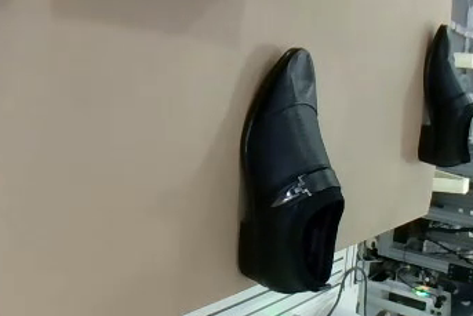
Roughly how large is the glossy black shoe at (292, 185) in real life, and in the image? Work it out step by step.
Actual span ~ 26.7 cm
Opposite edges: (289, 293), (296, 49)
Span in the image = sqrt((296 - 289)**2 + (293 - 49)**2) = 244 px
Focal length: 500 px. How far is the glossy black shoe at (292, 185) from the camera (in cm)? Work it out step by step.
Distance from the camera = focal length * actual span / span in the image = 500 * 26.7 / 244 = 54.7 cm
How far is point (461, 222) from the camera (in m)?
2.564
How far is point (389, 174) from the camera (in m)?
0.860
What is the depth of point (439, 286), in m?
2.948
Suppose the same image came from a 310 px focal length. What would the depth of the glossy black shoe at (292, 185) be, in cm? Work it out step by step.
Distance from the camera = focal length * actual span / span in the image = 310 * 26.7 / 244 = 33.9 cm
